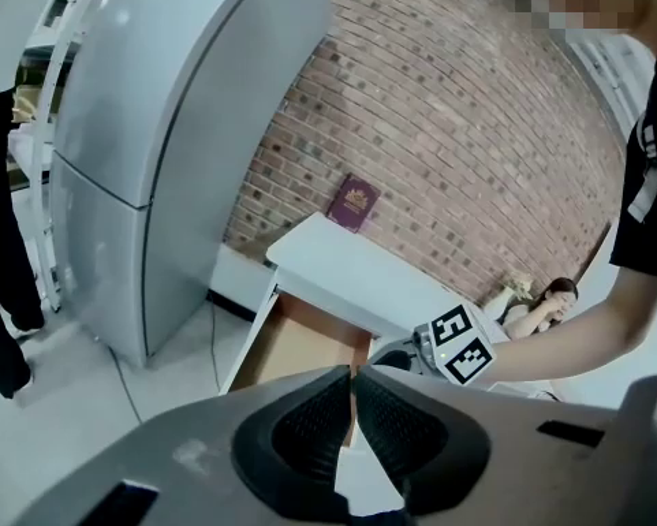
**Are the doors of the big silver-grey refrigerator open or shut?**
The refrigerator's doors are shut.

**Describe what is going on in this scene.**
A gripper with black jaws is near a white cabinet with a pulled-out drawer, and a person's arm reaches in from the right. A dark reddish-purple booklet rests on the cabinet against a brick wall, with a tall fridge to the left. Part of another person in dark trousers shows at the left edge.

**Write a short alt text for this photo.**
A gripper's view of a white cabinet, a fridge and a brick wall in a room with people.

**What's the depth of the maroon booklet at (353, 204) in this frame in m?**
0.846

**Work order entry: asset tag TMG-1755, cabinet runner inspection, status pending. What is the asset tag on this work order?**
TMG-1755

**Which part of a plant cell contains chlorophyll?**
The chloroplast

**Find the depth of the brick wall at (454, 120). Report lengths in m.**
0.705

